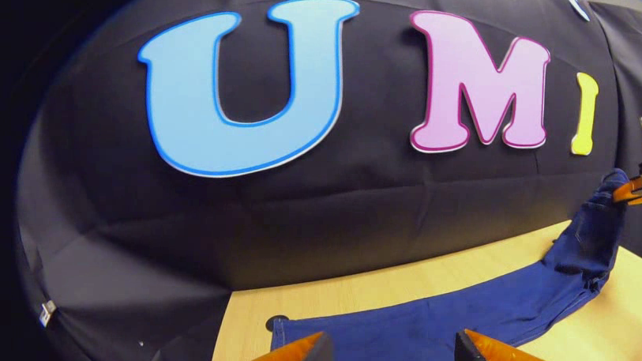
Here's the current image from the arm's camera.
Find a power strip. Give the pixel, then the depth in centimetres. This photo doesn't show any power strip.
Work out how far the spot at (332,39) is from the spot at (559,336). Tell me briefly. Measured in 3D, the distance from the spot at (332,39) to the spot at (559,336) is 71.5 cm.
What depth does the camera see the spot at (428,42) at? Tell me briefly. The spot at (428,42) sits 32.8 cm from the camera.
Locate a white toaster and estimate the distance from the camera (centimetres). I can't find the white toaster in this picture.
